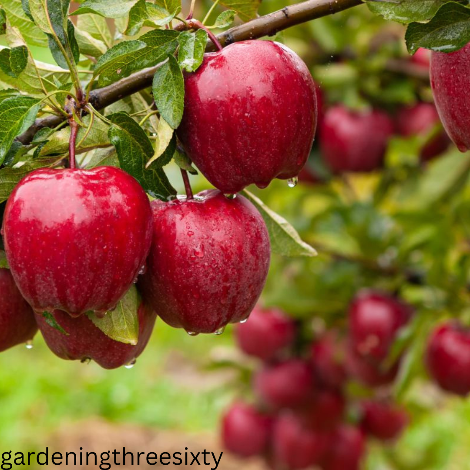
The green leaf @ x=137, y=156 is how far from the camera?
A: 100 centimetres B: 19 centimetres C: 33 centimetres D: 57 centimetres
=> D
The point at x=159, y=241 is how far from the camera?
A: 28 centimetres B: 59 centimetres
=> B
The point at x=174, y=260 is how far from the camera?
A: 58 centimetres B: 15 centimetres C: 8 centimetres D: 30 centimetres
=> A
